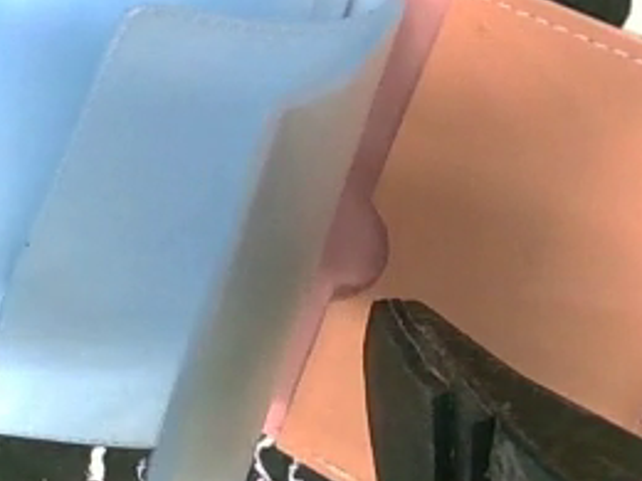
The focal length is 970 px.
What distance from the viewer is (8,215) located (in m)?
0.142

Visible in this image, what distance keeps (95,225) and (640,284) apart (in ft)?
0.274

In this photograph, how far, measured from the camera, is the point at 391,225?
0.540 feet

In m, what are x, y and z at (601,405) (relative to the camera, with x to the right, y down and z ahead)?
(0.045, 0.027, 0.162)

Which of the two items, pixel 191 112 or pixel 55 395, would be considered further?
pixel 55 395

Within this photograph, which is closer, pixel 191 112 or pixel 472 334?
pixel 191 112

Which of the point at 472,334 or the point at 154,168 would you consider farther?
the point at 472,334

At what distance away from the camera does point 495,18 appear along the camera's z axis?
148 millimetres

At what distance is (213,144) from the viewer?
0.416 feet

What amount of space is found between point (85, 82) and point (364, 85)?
0.038 m

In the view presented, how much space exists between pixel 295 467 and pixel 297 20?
0.108 m

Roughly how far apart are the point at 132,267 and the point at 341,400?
0.210 ft

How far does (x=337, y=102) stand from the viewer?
0.128 m

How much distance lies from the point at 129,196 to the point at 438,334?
45 millimetres

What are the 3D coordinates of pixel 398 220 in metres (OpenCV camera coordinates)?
(0.013, -0.003, 0.164)

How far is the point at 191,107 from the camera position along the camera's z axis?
4.96 inches

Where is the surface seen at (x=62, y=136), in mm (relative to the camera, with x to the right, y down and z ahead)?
(-37, -15, 134)

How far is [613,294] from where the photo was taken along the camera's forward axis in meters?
0.156

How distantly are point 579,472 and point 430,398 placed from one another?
2.8cm

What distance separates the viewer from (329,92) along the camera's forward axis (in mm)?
126

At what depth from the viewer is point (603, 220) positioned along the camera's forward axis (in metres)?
0.153
